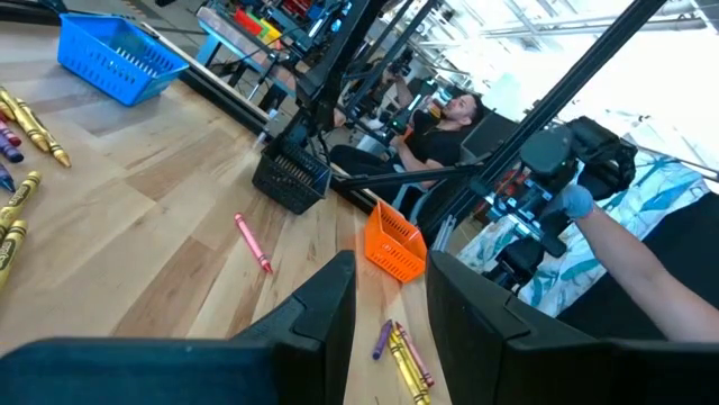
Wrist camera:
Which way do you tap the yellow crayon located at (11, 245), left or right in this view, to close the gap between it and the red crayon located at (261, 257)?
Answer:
right
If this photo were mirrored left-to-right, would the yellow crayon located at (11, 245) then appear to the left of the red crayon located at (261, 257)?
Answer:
no
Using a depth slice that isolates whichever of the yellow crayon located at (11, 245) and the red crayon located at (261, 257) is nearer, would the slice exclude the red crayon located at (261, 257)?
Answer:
yes
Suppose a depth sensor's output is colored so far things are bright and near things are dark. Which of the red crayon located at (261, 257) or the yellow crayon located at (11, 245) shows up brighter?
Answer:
the red crayon
